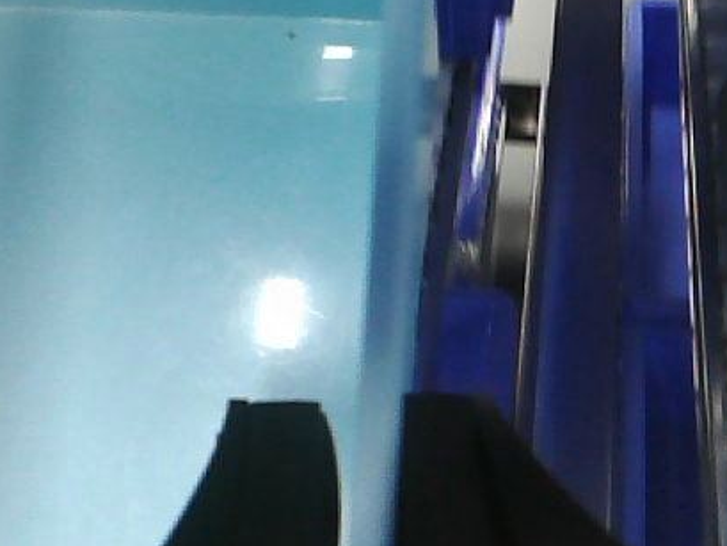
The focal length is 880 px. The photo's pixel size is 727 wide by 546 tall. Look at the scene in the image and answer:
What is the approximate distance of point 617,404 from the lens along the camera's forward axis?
0.41 m

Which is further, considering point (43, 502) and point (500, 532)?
point (43, 502)

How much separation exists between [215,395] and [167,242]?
0.04m

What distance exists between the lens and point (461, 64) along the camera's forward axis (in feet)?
1.77

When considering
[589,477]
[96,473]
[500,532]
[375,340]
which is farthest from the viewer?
[589,477]

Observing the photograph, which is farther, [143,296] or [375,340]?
[143,296]

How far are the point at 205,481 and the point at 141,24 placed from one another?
158 mm

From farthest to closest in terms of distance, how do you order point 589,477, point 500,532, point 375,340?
1. point 589,477
2. point 375,340
3. point 500,532

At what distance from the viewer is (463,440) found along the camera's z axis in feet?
0.34

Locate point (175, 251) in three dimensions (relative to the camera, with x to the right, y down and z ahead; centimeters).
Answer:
(-4.6, -0.5, 21.2)

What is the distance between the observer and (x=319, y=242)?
220 millimetres

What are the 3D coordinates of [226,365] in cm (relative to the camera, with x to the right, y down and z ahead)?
(-3.2, 2.1, 20.5)

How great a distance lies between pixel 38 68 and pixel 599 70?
38.1 centimetres

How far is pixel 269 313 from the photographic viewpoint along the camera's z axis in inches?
8.25

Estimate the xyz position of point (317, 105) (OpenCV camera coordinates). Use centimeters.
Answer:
(-1.1, -4.1, 21.3)

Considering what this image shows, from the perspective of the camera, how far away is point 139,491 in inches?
7.93

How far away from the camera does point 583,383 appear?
41.2 cm

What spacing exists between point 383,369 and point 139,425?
0.384ft

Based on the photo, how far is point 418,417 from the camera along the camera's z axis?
4.23 inches

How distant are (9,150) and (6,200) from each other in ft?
0.04

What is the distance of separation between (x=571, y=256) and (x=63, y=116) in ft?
0.97

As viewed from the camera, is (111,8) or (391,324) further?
(111,8)

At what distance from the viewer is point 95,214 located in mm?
214
